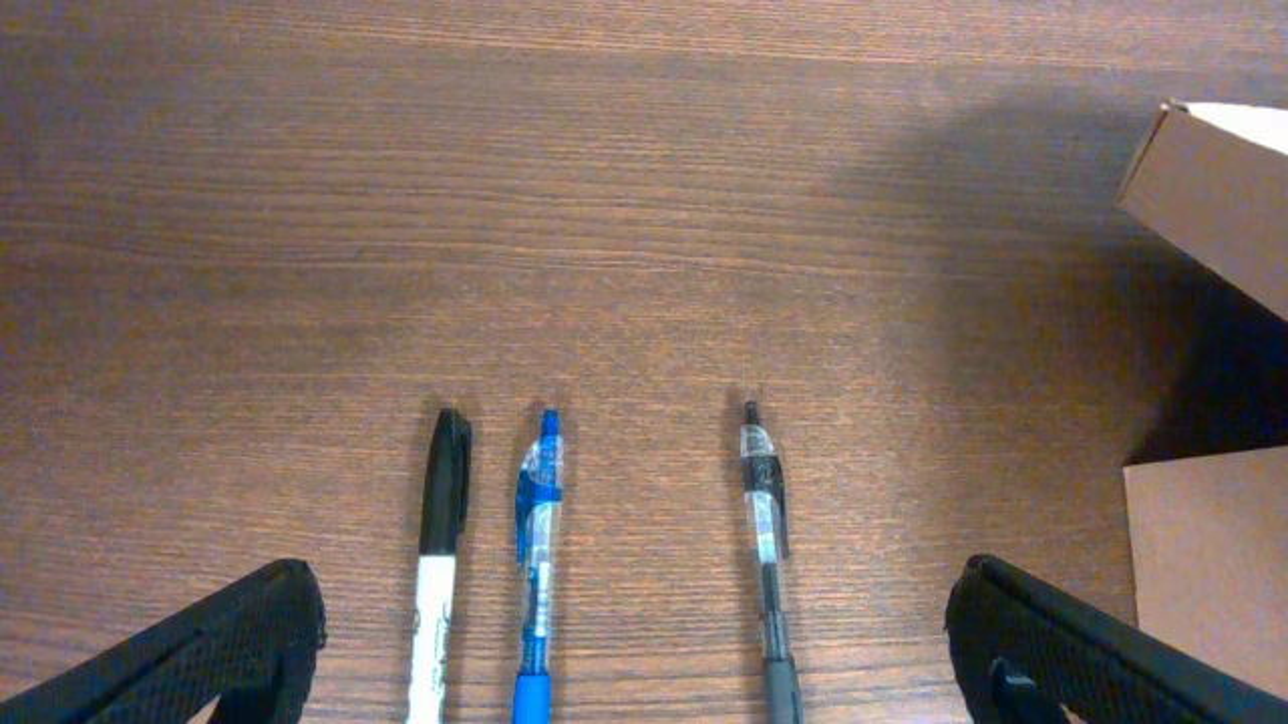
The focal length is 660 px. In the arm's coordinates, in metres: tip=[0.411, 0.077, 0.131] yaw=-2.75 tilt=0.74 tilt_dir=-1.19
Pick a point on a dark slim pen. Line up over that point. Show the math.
Dark slim pen: pixel (761, 469)
Going straight down, the gripper lands at: (635, 571)
Gap right in the picture ≈ 0.045 m
Gap up in the picture ≈ 0.035 m
Picture right, in the arm's axes = (cos(yaw), sin(yaw)) = (cos(-2.75), sin(-2.75)) = (-0.924, -0.382)
Picture up, in the arm's axes = (-sin(yaw), cos(yaw)) = (0.382, -0.924)
Move = gap right × picture right + gap up × picture up = 0.045 × (-0.924, -0.382) + 0.035 × (0.382, -0.924) = (-0.028, -0.050) m
Target = tip + move = (0.411, 0.077) + (-0.028, -0.050) = (0.383, 0.027) m
Length of the move = √((-0.028)² + (-0.050)²) = 0.057 m
Lined up already (within 0.02 m)? 0.057 ≥ 0.02, so no
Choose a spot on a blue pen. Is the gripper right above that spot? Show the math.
Blue pen: pixel (538, 493)
Going straight down, the gripper lands at: (635, 571)
Gap right in the picture ≈ -0.034 m
Gap up in the picture ≈ 0.025 m
Picture right, in the arm's axes = (cos(yaw), sin(yaw)) = (cos(-2.75), sin(-2.75)) = (-0.924, -0.382)
Picture up, in the arm's axes = (-sin(yaw), cos(yaw)) = (0.382, -0.924)
Move = gap right × picture right + gap up × picture up = -0.034 × (-0.924, -0.382) + 0.025 × (0.382, -0.924) = (0.041, -0.010) m
Target = tip + move = (0.411, 0.077) + (0.041, -0.010) = (0.452, 0.067) m
Length of the move = √(0.041² + (-0.010)²) = 0.042 m
Lined up (within 0.02 m)? 0.042 ≥ 0.02, so no
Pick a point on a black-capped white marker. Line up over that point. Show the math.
Black-capped white marker: pixel (449, 449)
Going straight down, the gripper lands at: (635, 571)
Gap right in the picture ≈ -0.066 m
Gap up in the picture ≈ 0.040 m
Picture right, in the arm's axes = (cos(yaw), sin(yaw)) = (cos(-2.75), sin(-2.75)) = (-0.924, -0.382)
Picture up, in the arm's axes = (-sin(yaw), cos(yaw)) = (0.382, -0.924)
Move = gap right × picture right + gap up × picture up = -0.066 × (-0.924, -0.382) + 0.040 × (0.382, -0.924) = (0.076, -0.012) m
Target = tip + move = (0.411, 0.077) + (0.076, -0.012) = (0.487, 0.065) m
Length of the move = √(0.076² + (-0.012)²) = 0.077 m
Lined up already (within 0.02 m)? 0.077 ≥ 0.02, so no
